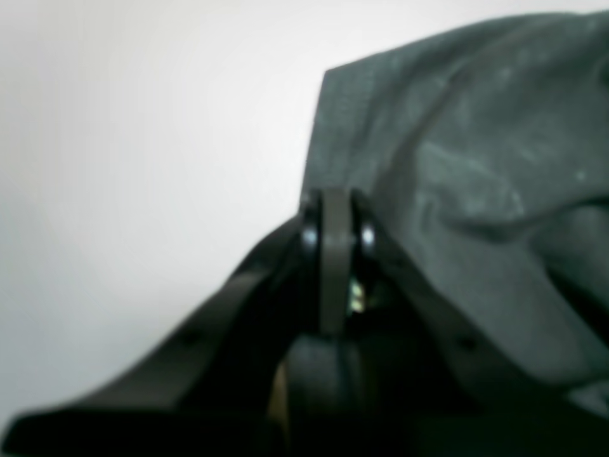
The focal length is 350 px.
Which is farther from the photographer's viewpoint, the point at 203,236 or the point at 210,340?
the point at 203,236

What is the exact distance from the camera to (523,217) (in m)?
0.108

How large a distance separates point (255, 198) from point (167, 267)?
41 mm

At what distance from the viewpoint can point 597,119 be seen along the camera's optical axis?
10.9 cm

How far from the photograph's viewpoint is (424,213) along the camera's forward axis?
0.361 feet

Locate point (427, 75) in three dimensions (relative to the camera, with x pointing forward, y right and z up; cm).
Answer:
(11.6, 4.3, 5.3)

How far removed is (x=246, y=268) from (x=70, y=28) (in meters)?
0.132

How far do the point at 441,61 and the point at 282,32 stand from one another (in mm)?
60

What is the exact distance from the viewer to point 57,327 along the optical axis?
0.132 meters

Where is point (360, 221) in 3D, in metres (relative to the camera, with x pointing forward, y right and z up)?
(0.099, 0.016, 0.002)

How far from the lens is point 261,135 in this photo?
129mm

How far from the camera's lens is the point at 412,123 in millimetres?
117

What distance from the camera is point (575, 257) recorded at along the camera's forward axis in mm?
106

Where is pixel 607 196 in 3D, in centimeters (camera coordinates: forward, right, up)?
(10.6, 10.0, 1.1)

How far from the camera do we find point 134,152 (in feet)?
0.443

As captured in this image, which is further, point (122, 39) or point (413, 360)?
point (122, 39)

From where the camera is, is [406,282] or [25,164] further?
[25,164]

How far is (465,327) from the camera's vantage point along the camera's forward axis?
6.4 centimetres

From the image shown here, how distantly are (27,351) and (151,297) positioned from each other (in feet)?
0.168

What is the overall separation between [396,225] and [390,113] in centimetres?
3.9
